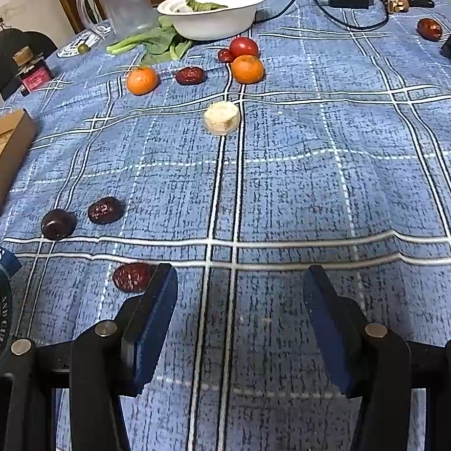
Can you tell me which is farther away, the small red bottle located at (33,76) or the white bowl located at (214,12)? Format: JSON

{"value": "small red bottle"}

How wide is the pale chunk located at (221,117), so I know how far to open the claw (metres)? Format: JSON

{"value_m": 0.031}

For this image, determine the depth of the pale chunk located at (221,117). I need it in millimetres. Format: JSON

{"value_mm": 241}

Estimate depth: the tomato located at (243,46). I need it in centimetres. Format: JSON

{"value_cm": 30.8}

